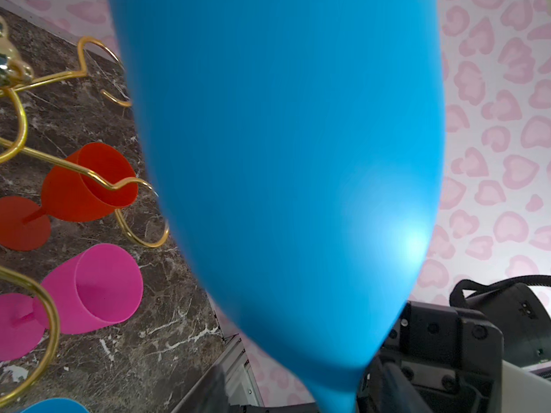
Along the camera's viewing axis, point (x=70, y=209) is 38.3 cm out.
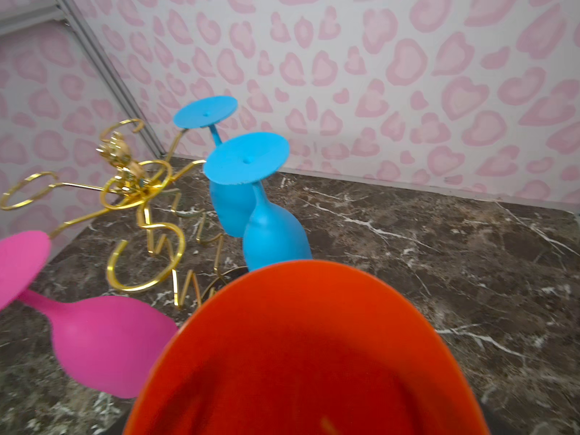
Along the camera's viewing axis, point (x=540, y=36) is 34.1 cm out.
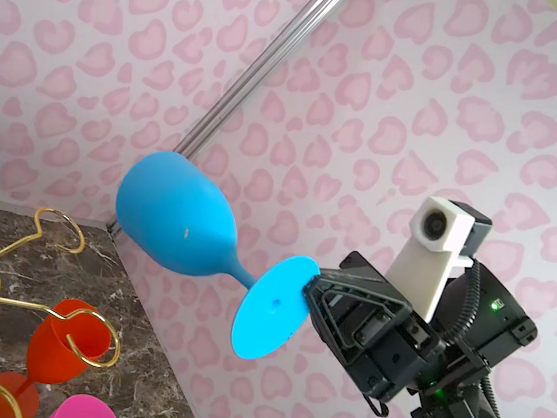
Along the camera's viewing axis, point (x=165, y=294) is 94.4 cm out.
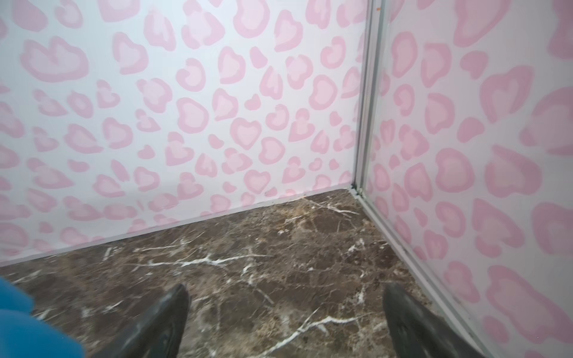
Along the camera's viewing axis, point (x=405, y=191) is 44.7 cm out.
